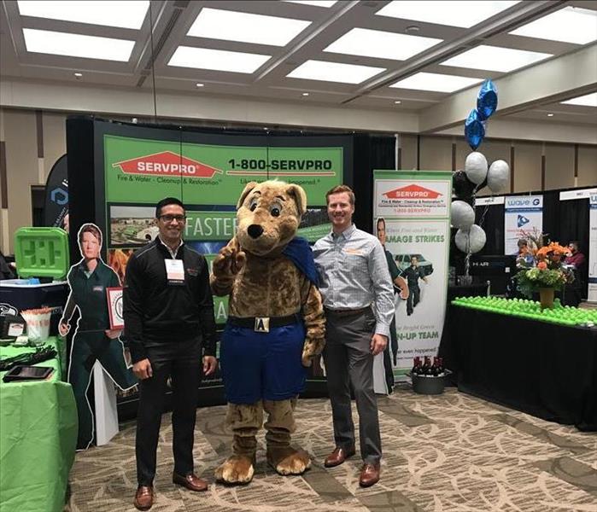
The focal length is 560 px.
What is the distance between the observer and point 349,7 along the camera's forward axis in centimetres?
602

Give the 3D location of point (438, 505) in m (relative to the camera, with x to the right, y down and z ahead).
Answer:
(0.69, 1.23, 2.76)

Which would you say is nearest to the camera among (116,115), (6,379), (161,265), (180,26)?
(6,379)

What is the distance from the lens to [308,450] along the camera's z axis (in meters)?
3.46

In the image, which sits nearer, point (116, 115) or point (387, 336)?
point (387, 336)

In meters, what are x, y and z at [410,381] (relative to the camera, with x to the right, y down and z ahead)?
(1.01, 1.12, 5.02)

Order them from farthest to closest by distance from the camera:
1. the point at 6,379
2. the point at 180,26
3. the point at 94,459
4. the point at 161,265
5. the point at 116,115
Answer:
1. the point at 116,115
2. the point at 180,26
3. the point at 94,459
4. the point at 161,265
5. the point at 6,379

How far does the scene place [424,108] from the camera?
36.4ft

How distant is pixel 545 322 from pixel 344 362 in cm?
177

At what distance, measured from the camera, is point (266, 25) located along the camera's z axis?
21.6 ft

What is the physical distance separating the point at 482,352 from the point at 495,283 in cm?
418

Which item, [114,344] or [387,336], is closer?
[387,336]

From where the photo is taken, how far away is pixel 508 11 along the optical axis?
6.14m

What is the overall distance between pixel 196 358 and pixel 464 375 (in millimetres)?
2871

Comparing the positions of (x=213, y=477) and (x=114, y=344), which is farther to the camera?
(x=114, y=344)

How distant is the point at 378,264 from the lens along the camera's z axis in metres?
3.04

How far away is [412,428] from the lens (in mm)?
3877

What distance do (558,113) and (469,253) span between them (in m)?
7.24

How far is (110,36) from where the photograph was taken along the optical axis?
675 cm

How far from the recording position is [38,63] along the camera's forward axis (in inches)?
313

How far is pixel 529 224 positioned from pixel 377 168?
7.35m

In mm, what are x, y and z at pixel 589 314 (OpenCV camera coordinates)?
(2148, 431, 4121)

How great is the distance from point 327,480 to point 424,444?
860 millimetres
